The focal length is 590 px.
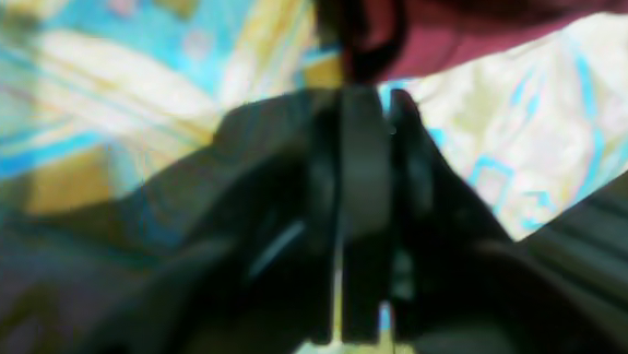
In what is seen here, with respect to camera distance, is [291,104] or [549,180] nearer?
[291,104]

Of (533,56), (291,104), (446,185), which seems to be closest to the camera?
(446,185)

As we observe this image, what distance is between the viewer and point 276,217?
87 mm

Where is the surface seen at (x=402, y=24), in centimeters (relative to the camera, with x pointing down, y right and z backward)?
(-2.8, 1.6, -10.8)

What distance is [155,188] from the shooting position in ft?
0.334

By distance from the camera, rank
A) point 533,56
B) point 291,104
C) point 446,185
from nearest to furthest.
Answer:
point 446,185, point 291,104, point 533,56

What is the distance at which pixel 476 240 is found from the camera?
0.079 m

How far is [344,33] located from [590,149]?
9.1cm

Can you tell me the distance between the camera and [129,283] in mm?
104

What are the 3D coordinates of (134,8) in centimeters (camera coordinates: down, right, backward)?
(-2.6, -2.7, -9.2)

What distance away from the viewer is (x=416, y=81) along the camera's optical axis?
124 millimetres

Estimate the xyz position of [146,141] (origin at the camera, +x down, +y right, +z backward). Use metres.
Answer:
(-0.006, -0.027, -0.099)

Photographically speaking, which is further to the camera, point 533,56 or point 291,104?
point 533,56

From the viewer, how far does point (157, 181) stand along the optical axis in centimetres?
10.2

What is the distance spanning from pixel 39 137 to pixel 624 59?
0.147 meters

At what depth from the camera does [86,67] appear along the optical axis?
9.2 cm

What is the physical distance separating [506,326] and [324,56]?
0.204ft

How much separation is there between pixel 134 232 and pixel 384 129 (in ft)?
0.148

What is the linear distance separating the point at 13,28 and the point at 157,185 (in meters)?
0.031

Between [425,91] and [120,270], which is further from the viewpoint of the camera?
[425,91]

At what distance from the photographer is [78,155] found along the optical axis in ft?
0.310

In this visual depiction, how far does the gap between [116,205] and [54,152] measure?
1.3cm

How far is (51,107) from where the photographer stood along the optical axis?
91 millimetres
